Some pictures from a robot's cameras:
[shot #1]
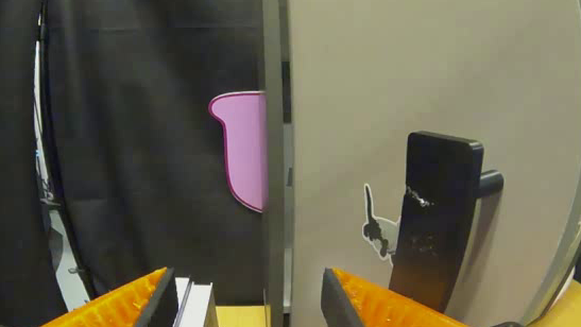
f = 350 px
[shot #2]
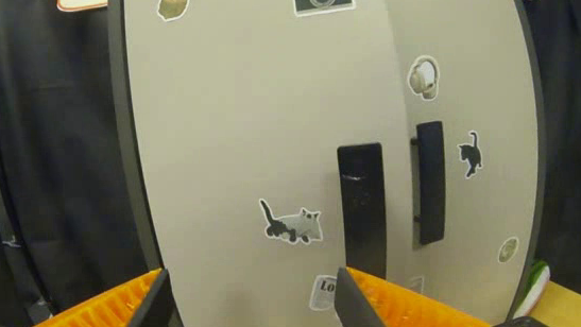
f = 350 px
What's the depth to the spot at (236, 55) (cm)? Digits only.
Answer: 27.8
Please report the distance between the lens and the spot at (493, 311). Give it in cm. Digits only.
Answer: 41.0
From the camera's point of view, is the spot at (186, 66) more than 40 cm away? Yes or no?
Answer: no
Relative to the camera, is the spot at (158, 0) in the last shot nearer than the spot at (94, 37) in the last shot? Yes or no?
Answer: yes
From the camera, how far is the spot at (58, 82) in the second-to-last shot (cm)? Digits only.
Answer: 55.3
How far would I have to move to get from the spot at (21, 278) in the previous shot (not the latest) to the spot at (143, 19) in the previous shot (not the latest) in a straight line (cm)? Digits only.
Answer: 66.9
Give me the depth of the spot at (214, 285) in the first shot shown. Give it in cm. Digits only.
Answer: 76.7
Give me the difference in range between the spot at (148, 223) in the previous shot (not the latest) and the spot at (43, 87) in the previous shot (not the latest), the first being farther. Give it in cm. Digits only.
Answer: 13.9
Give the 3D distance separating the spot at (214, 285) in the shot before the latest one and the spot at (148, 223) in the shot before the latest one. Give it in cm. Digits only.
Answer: 24.1
